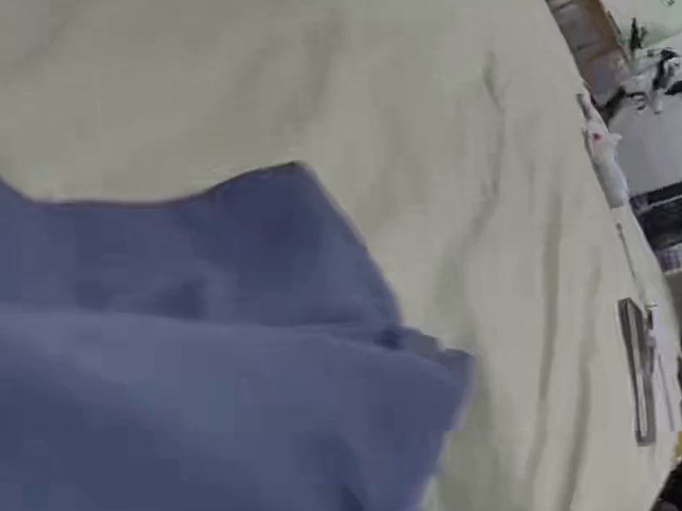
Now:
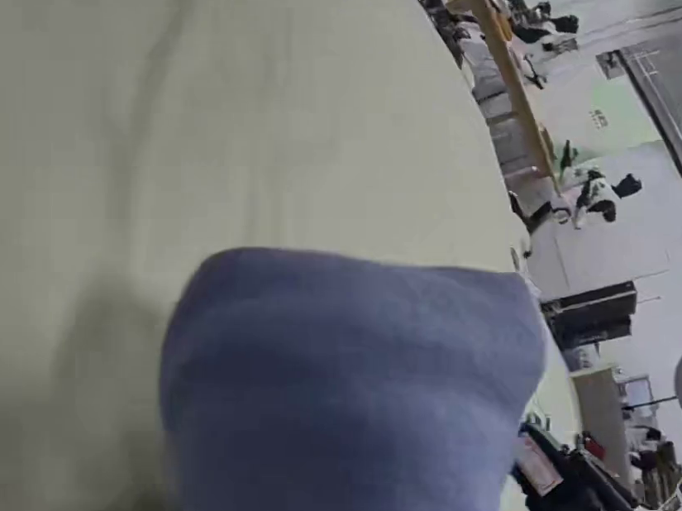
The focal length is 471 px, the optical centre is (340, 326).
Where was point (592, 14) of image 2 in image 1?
out of view
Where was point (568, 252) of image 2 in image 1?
[650, 141]
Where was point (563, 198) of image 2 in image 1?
[638, 82]
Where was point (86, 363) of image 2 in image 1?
out of view
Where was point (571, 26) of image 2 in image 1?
out of view
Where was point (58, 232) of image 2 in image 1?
out of view
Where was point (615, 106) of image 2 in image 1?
out of view
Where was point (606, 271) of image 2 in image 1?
out of view
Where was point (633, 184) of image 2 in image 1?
out of view
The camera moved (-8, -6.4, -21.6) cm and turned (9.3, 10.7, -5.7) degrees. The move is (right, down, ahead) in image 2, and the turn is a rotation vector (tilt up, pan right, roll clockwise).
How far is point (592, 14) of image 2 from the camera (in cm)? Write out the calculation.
Same point in image 1: out of view, so can't triangulate
Depth ≈ 512.7 cm
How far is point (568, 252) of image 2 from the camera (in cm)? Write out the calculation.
Same point in image 1: (650, 141)
Lens distortion: too large to triangulate
Depth ≈ 475.5 cm
